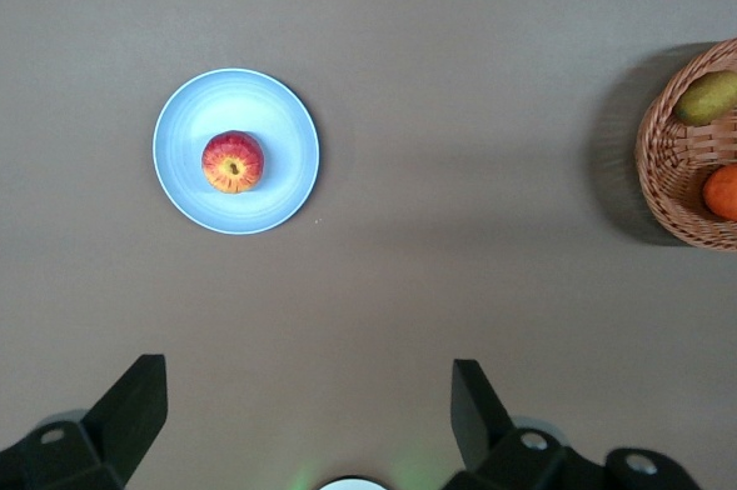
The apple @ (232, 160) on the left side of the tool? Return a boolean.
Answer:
true
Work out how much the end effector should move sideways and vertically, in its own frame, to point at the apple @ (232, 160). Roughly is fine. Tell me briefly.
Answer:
Go 11 centimetres left and 8 centimetres up.
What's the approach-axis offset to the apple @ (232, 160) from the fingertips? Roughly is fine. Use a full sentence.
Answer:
Along where the gripper points, the separation between its tips and the apple @ (232, 160) is 38 centimetres.
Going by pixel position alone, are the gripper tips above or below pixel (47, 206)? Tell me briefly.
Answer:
The gripper tips appear below pixel (47, 206) in the picture.
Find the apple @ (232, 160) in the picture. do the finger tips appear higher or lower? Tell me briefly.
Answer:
In the picture, the finger tips appear lower than the apple @ (232, 160).
